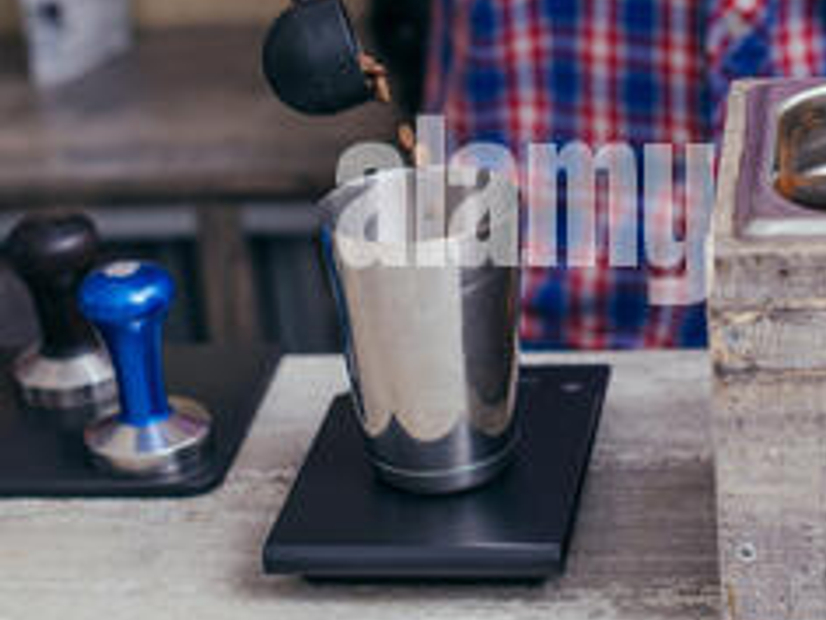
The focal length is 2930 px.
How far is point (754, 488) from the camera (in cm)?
130.7
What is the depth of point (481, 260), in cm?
138.4
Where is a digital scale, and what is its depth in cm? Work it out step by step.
Position in the image: (446, 523)
Edges: (264, 555), (589, 453)
Span in the image = sqrt((589 - 264)^2 + (555 - 453)^2) = 341 px
Actual span: about 16.5 cm
Distance from the camera = focal length * actual span / span in the image = 2930 * 16.5 / 341 = 141.8 cm
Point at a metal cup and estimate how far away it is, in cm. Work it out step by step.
Position in the image: (428, 320)
Edges: (414, 169), (446, 492)
Span in the image = sqrt((446 - 414)^2 + (492 - 169)^2) = 325 px
Actual span: about 15.5 cm
Distance from the camera = focal length * actual span / span in the image = 2930 * 15.5 / 325 = 139.7 cm
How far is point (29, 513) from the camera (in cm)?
148.8
